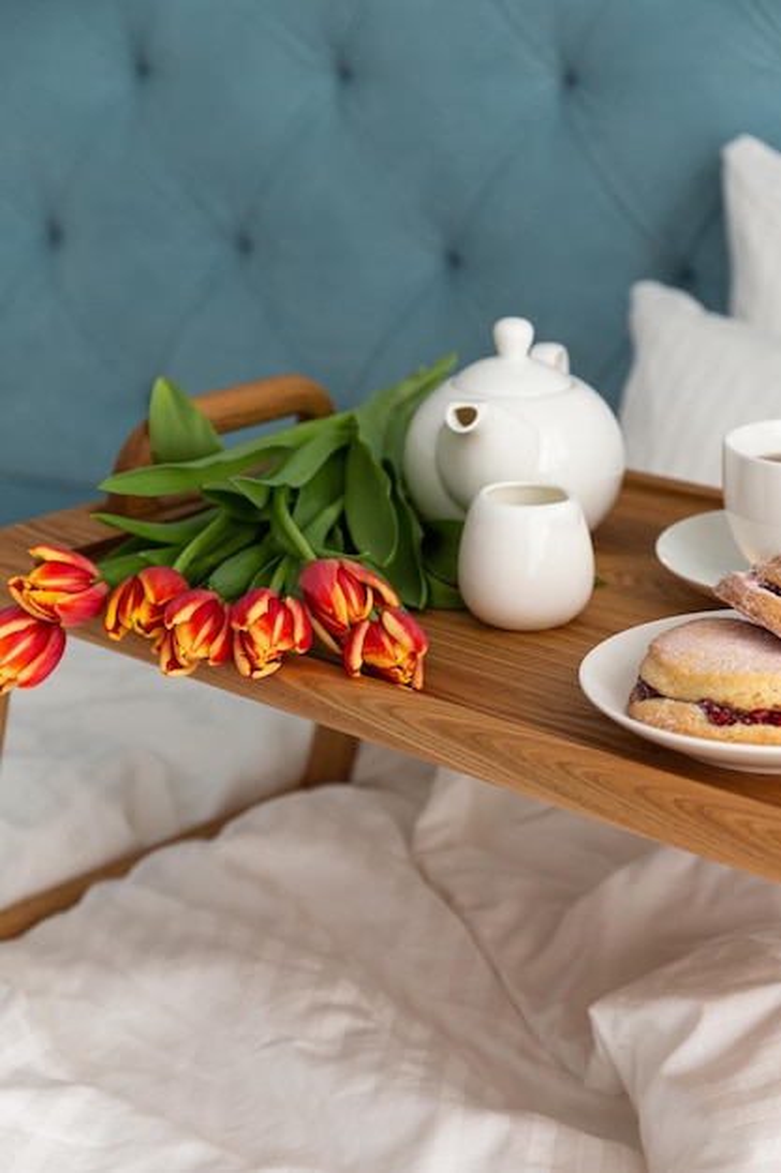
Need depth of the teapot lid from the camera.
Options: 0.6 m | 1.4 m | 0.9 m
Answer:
1.4 m
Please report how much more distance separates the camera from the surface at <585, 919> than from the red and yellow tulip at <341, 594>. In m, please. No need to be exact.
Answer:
0.3 m
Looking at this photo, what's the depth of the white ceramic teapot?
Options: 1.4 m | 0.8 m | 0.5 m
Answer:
1.4 m
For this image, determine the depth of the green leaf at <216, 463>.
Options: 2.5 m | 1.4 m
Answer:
1.4 m
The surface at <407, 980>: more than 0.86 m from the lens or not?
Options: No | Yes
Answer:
Yes
